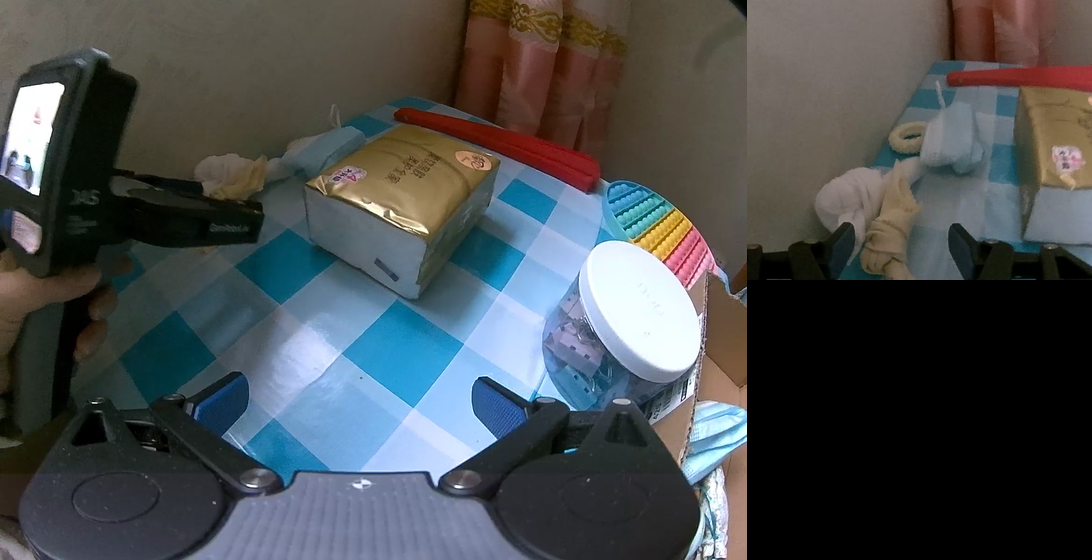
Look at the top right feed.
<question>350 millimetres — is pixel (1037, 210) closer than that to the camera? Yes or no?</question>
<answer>Yes</answer>
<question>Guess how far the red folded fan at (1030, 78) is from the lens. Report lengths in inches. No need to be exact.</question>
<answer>About 15 inches.</answer>
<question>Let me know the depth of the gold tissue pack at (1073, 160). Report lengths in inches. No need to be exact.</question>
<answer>The camera is 6 inches from the gold tissue pack at (1073, 160).</answer>
